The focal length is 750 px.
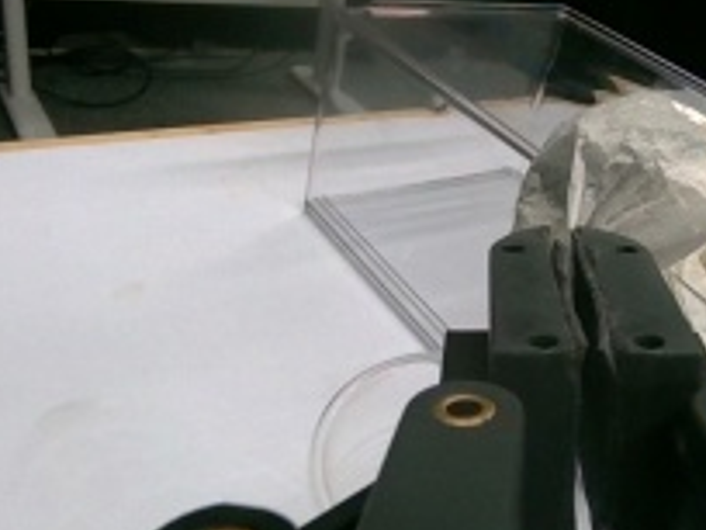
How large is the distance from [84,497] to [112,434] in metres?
0.025

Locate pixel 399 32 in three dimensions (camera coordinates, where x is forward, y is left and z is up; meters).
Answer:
(0.366, -0.023, 0.113)

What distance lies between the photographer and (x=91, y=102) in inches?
72.65

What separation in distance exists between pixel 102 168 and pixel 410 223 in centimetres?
17.4

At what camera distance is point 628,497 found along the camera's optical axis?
0.076 meters

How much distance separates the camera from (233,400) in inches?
11.47

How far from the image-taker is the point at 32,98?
170.5cm

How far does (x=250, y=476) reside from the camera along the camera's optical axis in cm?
26.5

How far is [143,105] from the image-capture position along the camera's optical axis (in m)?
1.878

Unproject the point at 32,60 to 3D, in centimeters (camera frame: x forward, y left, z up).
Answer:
(196.9, 76.0, 49.6)

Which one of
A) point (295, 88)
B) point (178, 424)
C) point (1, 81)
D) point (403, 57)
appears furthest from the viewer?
point (295, 88)

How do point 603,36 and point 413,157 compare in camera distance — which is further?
point 603,36

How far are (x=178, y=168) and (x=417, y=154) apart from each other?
0.160m

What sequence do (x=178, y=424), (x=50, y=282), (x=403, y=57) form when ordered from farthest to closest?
(x=50, y=282)
(x=403, y=57)
(x=178, y=424)

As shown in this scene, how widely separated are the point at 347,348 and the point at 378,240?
0.054 m

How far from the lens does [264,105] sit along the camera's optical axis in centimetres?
197.5

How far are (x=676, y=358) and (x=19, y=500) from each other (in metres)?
0.229

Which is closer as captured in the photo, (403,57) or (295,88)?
(403,57)

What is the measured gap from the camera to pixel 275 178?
1.395 feet

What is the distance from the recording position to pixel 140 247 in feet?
1.175

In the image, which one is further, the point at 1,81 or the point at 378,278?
the point at 1,81

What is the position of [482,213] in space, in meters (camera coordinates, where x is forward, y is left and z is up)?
(0.280, -0.049, 0.020)

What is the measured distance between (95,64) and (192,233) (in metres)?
1.807
